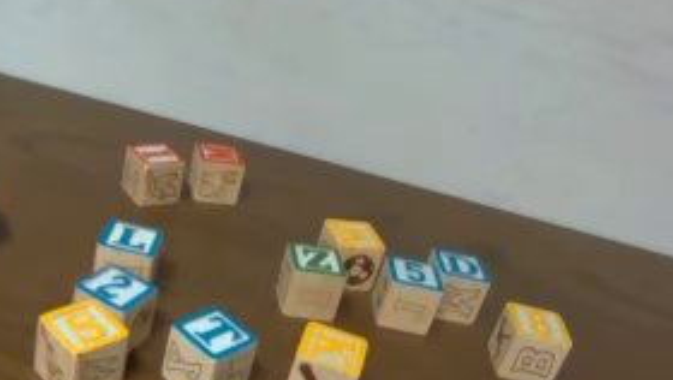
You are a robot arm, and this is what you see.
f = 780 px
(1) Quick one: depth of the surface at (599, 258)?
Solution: Approximately 61.5cm.
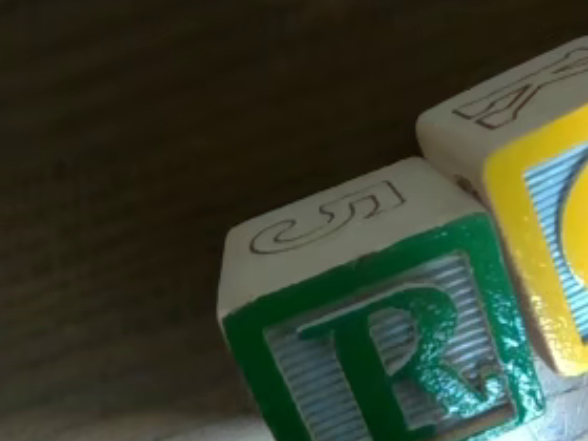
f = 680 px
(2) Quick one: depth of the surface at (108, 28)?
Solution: Approximately 9.1cm.
